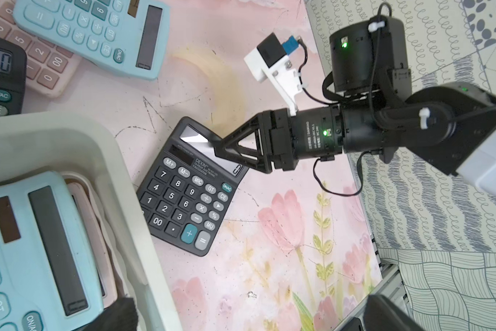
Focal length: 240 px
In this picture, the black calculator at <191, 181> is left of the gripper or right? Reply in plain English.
Relative to the end effector, the black calculator at <191, 181> falls on the left.
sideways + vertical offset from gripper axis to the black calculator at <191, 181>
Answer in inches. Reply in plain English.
To center the black calculator at <191, 181> on the tool axis, the gripper moves 3 in left and 3 in down.
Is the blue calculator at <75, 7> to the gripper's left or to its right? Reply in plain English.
Horizontally, the blue calculator at <75, 7> is offset from the gripper to the left.
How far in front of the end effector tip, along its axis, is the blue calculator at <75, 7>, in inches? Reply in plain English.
Looking down the gripper's axis, the fingertips are behind the blue calculator at <75, 7> by 11 in.
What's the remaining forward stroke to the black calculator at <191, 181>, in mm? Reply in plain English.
The gripper's remaining advance to be level with the black calculator at <191, 181> is 230 mm.
